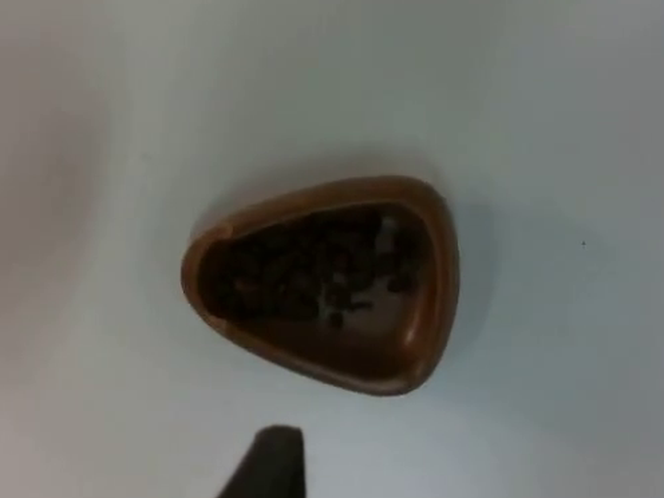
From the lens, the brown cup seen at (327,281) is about 28.8 cm away.
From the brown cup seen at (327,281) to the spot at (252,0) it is 10.4 cm.
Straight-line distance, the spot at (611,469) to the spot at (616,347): 4.6 cm.
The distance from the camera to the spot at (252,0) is 29.3 cm.
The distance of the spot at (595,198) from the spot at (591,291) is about 3.3 cm.
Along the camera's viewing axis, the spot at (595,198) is 29.4 cm out.
